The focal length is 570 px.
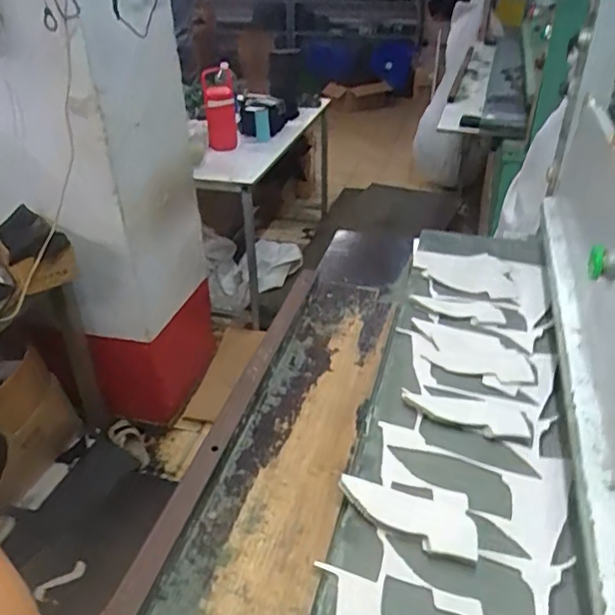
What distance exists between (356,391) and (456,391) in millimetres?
138

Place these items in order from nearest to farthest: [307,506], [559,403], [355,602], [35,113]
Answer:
[355,602]
[307,506]
[559,403]
[35,113]

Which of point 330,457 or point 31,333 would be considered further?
point 31,333

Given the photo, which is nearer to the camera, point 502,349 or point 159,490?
point 502,349

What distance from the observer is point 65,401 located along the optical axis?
84.06 inches

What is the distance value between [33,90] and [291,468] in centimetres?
139.5

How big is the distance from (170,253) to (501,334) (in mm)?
1224

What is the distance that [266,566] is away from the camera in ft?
1.872

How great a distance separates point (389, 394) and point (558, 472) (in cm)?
22.9

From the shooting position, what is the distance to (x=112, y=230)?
1.842 m

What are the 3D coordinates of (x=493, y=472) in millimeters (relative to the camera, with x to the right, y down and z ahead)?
(219, 194, 666)

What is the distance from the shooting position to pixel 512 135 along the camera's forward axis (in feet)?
6.722

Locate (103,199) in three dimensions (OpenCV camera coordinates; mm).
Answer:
(-642, -340, 1782)

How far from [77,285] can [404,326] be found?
4.718ft

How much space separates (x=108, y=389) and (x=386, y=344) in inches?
61.44

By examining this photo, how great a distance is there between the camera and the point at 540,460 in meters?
0.684

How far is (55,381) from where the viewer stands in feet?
6.922

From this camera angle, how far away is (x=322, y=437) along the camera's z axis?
71.2 cm

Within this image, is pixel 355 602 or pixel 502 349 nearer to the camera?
pixel 355 602

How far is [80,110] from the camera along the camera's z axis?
5.348ft

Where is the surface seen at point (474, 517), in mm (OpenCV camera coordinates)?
(180, 226, 610)

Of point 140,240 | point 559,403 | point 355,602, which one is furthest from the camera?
point 140,240

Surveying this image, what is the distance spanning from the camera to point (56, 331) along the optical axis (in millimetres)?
2037
